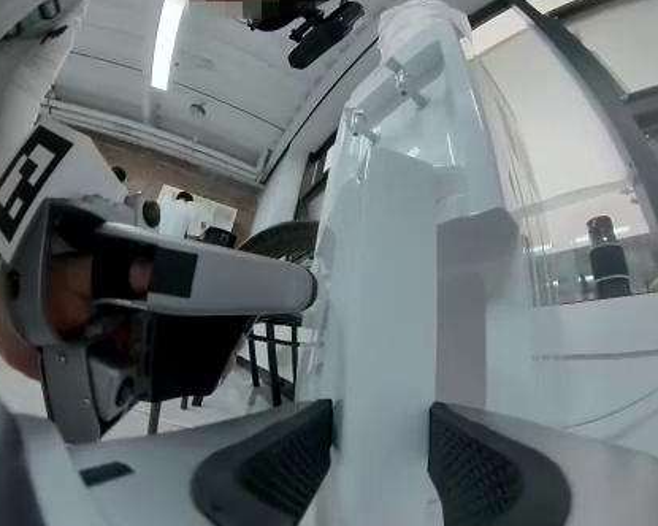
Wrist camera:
Distance of the point at (273,95) from camera < 14 feet? Yes.
Distance of the point at (225,182) from camera < 5.6 feet? No.
Distance of the point at (210,403) from camera < 1.9 feet? No.
